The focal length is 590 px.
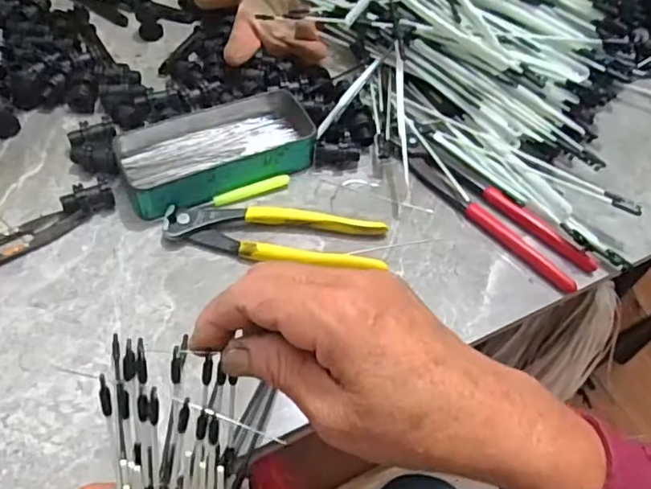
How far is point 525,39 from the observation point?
20.73 inches

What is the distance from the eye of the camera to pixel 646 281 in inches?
60.99

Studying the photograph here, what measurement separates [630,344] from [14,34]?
1307 millimetres

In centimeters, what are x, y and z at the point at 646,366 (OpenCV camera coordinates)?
(71.7, 27.2, 132.1)

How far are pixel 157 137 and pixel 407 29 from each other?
240mm

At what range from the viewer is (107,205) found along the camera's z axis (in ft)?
1.511

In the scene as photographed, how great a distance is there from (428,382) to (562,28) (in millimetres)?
433

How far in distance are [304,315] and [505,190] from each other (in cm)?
31.5

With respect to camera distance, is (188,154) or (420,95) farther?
(420,95)

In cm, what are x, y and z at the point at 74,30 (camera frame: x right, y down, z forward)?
(-24.6, -21.0, 58.0)

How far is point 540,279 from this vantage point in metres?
0.446

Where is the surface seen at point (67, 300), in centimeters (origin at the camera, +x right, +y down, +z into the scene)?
(-18.0, 3.9, 41.3)

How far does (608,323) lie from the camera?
2.628ft

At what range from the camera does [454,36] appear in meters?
0.519

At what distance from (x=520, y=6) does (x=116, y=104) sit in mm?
376

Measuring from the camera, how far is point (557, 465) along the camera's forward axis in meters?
0.221

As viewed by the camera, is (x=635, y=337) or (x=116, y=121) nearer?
(x=116, y=121)

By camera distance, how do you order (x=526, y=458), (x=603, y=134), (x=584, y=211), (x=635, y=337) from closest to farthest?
(x=526, y=458) → (x=584, y=211) → (x=603, y=134) → (x=635, y=337)

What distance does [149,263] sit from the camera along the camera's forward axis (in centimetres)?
43.5

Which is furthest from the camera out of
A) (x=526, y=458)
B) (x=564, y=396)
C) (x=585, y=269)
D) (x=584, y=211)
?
(x=564, y=396)

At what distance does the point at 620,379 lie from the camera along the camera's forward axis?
133.5 cm

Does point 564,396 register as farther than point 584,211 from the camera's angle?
Yes

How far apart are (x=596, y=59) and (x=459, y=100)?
11.9cm
